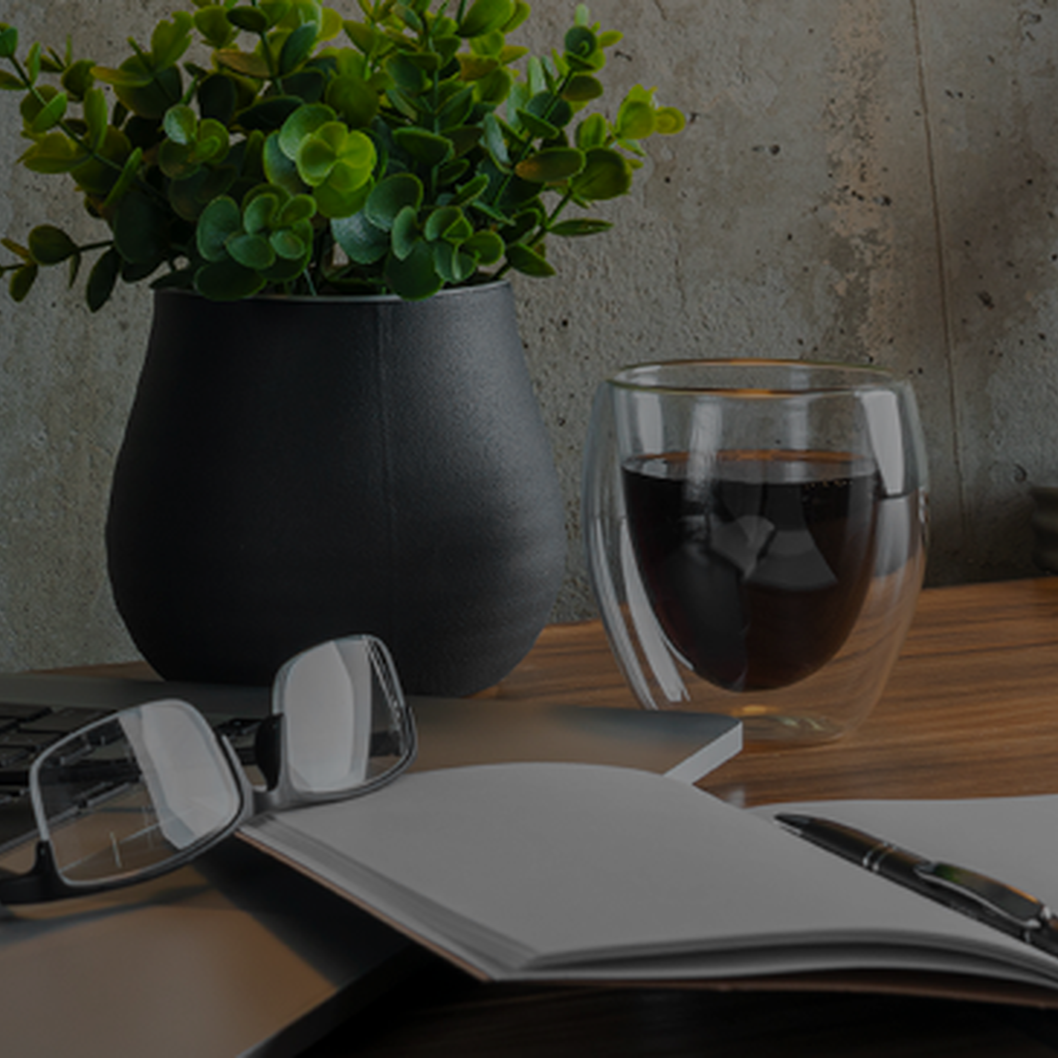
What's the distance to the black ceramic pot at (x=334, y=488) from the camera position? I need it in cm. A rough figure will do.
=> Maybe 82 centimetres.
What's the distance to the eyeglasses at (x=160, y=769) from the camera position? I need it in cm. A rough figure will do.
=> Maybe 59 centimetres.
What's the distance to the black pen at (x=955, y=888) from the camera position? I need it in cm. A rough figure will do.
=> Maybe 55 centimetres.
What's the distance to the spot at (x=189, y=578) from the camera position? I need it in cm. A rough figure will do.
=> Maybe 84 centimetres.
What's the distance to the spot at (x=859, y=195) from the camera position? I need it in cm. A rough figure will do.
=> Maybe 114 centimetres.
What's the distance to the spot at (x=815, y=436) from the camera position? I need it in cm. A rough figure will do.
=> Maybe 75 centimetres.
